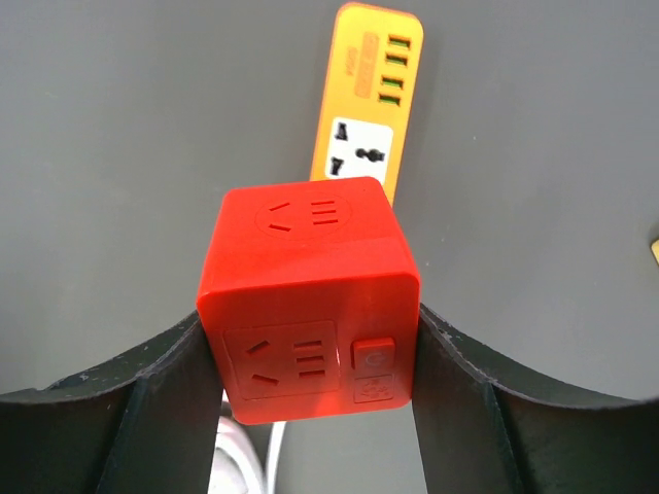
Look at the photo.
Q1. If the rule is 'grab the yellow adapter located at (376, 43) unless it is closer to the camera than the plug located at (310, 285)', should the yellow adapter be grabbed?
A1. yes

Q2. After rotating the image 180 degrees, would the yellow adapter be shown lower than the plug?
A2. yes

Q3. Assuming the plug and the yellow adapter were identical in real size, which would cover more pixels, the plug or the yellow adapter?
A3. the plug

